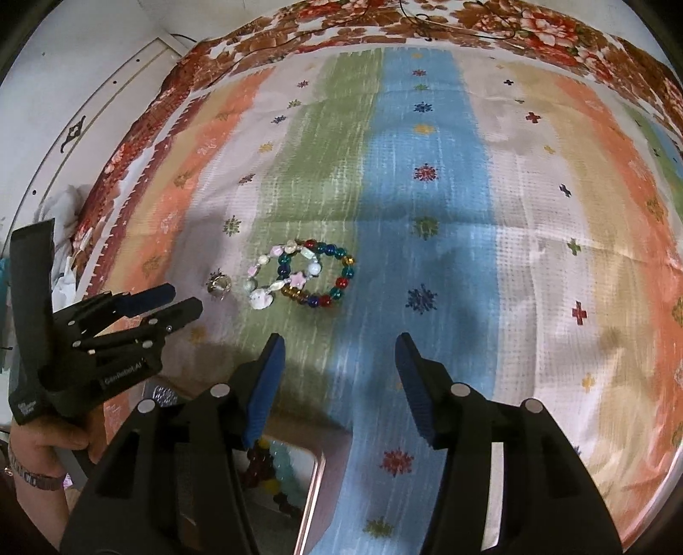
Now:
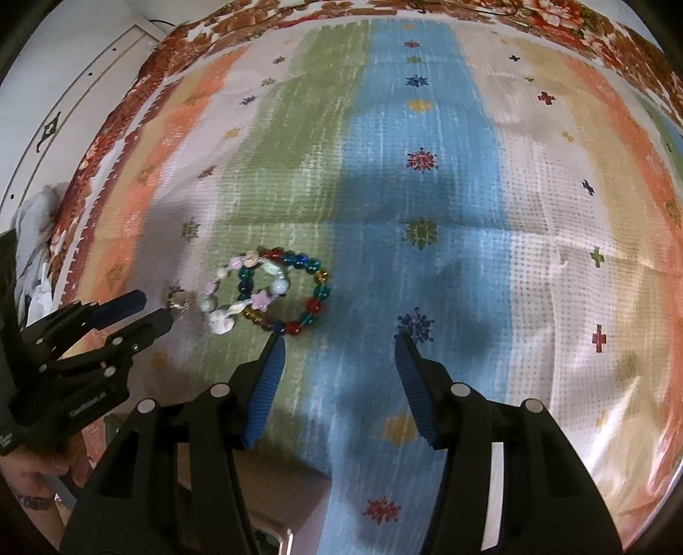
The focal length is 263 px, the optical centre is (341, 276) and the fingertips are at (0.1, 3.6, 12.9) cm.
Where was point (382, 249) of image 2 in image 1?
[395, 240]
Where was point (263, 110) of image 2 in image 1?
[294, 129]
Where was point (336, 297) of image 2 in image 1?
[359, 276]
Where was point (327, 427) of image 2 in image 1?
[351, 383]
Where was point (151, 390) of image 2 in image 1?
[186, 364]
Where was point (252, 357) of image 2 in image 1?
[289, 326]
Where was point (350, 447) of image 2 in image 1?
[370, 400]
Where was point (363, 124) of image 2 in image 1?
[379, 144]
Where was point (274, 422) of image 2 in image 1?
[304, 381]
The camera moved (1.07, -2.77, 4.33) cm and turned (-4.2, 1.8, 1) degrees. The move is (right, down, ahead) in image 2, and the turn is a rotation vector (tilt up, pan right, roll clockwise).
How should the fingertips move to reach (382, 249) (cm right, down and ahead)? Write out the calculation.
In image 1: (395, 240)
Lens distortion: small
With the camera's turn undone = (395, 240) rotated by (4.2, -1.8, -1) degrees = (386, 220)
Parallax in y = 220 - 249 = -29 px
Pixels from centre = 220 - 276 = -56 px
Depth = (focal length * move down - pixels from centre * move ahead) / parallax = (263 * (-2.77) - (-56) * 4.33) / (-29) = (-728.51 - (-242.48)) / (-29) = -486.03 / (-29) = 16.8 cm
Right of the camera = (x - centre x) * depth / focal length = (382 - 341) * 16.8 / 263 = 2.6 cm
Down from the camera = (y - centre y) * depth / focal length = (249 - 276) * 16.8 / 263 = -1.7 cm
From the fingertips = (right, down, depth) - fingertips = (2.6, -1.7, 16.8) - (0.1, 3.6, 12.9) = (2.5, -5.3, 3.9) cm
Would closing now pinch that exact spot? no
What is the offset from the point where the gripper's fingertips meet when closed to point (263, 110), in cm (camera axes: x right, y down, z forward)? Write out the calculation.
In image 1: (294, 129)
Lens distortion: too large to triangulate
Depth by eye: about 23.3 cm
Right of the camera: about -8.4 cm
Down from the camera: about -17.9 cm
From the fingertips = (right, down, depth) - fingertips = (-8.4, -17.9, 23.3) - (0.1, 3.6, 12.9) = (-8.5, -21.5, 10.4) cm
Would closing now pinch that exact spot? no
